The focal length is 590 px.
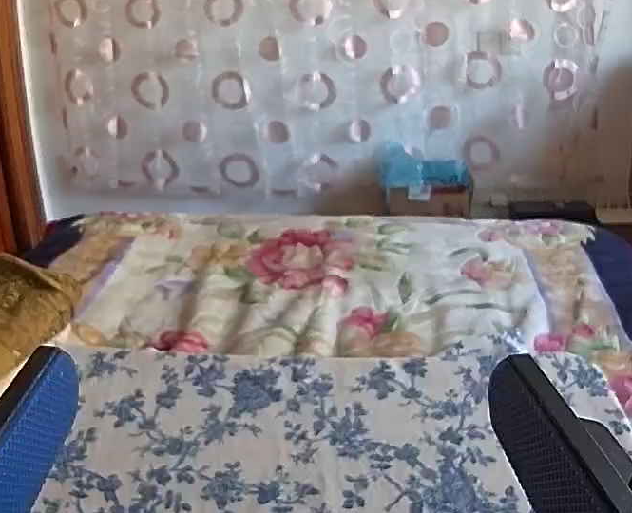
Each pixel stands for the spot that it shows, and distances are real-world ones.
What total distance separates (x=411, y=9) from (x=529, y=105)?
22.19 inches

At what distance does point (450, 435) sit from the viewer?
1.454ft

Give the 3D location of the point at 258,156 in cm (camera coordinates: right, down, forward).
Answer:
(-21.7, -38.2, 221.4)

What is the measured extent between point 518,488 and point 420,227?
116.5 centimetres

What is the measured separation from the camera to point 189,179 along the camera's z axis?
2.274 m

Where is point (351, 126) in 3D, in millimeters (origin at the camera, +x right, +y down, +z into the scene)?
(133, -480, 2145)

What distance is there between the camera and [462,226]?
4.967 feet

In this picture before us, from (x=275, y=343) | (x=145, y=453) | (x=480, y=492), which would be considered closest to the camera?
(x=480, y=492)

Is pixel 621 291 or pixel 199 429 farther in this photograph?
pixel 621 291

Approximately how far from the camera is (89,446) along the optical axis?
17.06 inches

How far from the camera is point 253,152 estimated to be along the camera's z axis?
86.93 inches

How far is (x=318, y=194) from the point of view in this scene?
225.1 centimetres

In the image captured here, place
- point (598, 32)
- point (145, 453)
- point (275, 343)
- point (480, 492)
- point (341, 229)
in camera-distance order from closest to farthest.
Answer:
point (480, 492)
point (145, 453)
point (275, 343)
point (341, 229)
point (598, 32)

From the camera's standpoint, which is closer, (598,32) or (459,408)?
(459,408)

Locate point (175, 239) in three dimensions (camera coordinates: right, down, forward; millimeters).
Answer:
(-356, -40, 1462)

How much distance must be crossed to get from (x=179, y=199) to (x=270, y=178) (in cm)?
38.8

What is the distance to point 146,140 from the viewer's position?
222.4 cm

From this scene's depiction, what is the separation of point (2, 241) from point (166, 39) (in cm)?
108.7

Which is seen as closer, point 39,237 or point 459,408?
point 459,408

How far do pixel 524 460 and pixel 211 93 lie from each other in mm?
2172

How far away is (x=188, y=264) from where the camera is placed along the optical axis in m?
1.352

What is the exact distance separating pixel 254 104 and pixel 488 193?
942mm

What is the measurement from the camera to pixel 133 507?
0.378 metres
